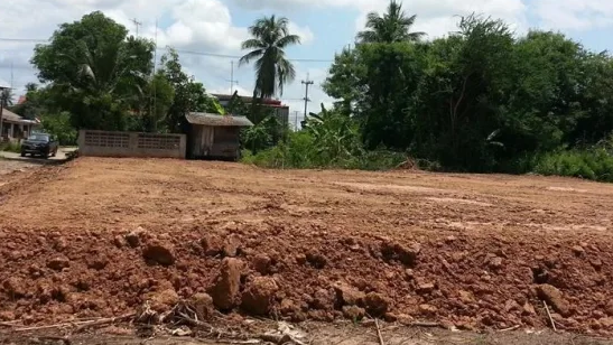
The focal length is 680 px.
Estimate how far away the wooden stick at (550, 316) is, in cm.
635.9
